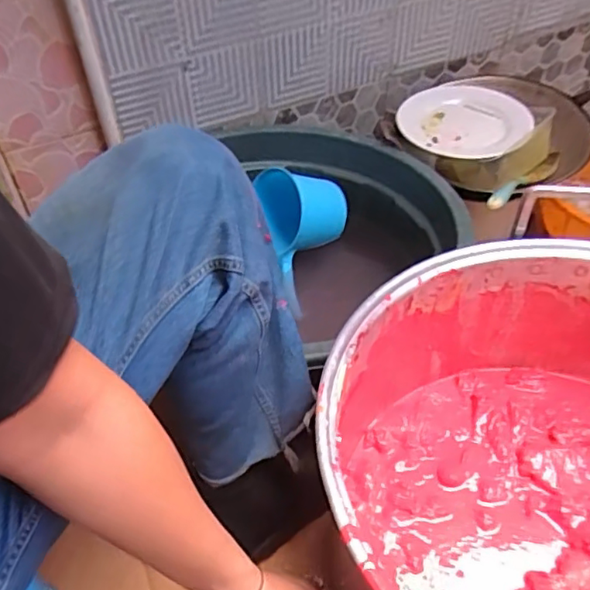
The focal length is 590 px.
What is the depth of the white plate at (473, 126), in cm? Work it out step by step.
Edge pixels: (397, 110), (532, 134)
Physical size: about 22.9 cm
Size in the image = sqrt((532 - 397)^2 + (134 - 110)^2) = 137 px
Depth = focal length * physical size / size in the image = 590 * 22.9 / 137 = 98.6 cm
